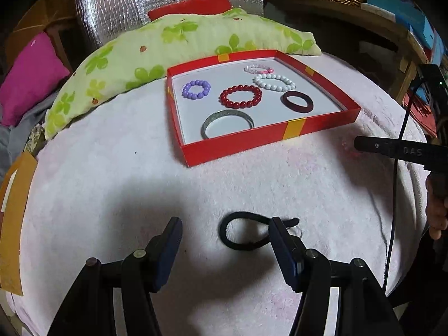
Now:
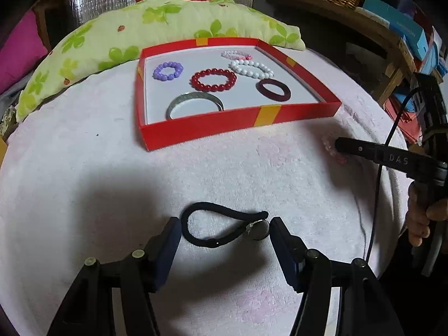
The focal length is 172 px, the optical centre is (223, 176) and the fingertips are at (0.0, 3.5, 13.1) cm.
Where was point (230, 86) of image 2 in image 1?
[257, 102]
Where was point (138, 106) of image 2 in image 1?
[175, 126]
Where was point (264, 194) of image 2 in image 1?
[296, 202]
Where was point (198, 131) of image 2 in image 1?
[233, 148]
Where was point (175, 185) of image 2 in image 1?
[216, 197]
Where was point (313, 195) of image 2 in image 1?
[339, 200]
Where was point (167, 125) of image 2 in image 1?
[205, 143]
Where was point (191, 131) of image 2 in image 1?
[227, 147]
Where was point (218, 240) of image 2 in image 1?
[254, 244]
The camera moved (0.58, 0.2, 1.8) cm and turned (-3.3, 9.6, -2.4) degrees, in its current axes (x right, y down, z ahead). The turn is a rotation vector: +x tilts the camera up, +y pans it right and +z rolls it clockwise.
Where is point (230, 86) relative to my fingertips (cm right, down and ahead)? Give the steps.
Same point in image 1: (257, 102)
Lens distortion: too large to triangulate
Depth ≈ 20.6 cm
Right of the camera ≈ 0.8 cm
Down from the camera ≈ -11.8 cm
Offset = (right, down, depth) - fingertips = (0.8, -11.8, 20.6) - (0.0, 3.5, 13.1) = (0.8, -15.3, 7.5) cm
If I closed now, would that point be between the fingertips? no
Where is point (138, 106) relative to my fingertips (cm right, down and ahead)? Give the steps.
Same point in image 1: (175, 126)
Lens distortion: too large to triangulate
Depth ≈ 14.7 cm
Right of the camera ≈ -8.6 cm
Down from the camera ≈ -7.0 cm
Offset = (right, down, depth) - fingertips = (-8.6, -7.0, 14.7) - (0.0, 3.5, 13.1) = (-8.6, -10.5, 1.6) cm
If I closed now, would that point be between the fingertips? no
